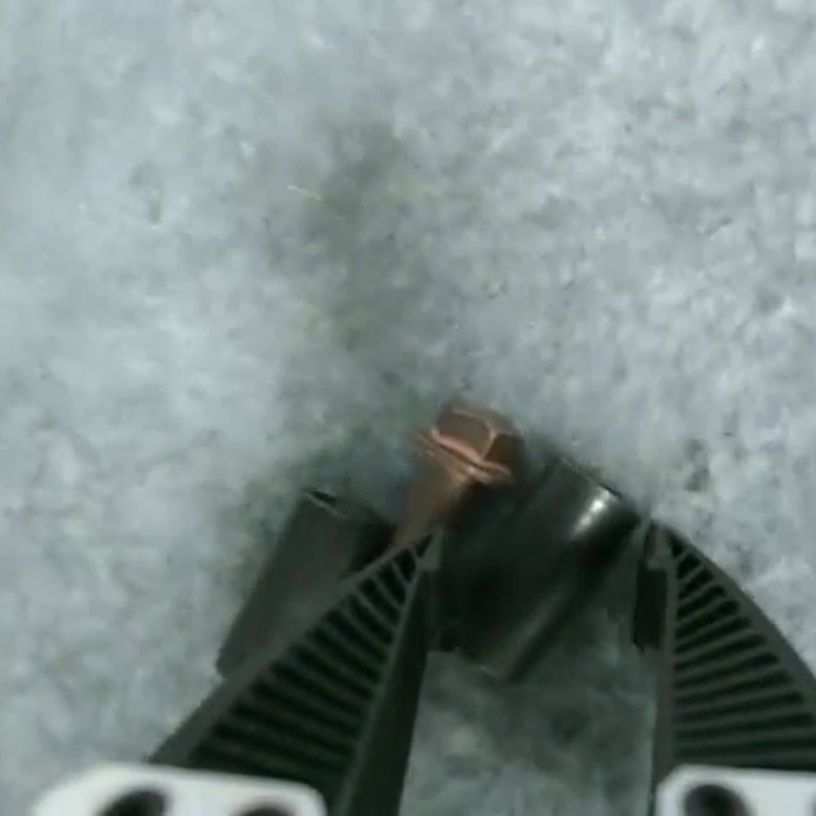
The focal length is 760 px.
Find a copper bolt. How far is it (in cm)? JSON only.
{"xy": [471, 446], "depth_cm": 12.2}
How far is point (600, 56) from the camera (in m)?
0.15
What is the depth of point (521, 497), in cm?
13.0
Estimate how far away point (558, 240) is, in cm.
14.4
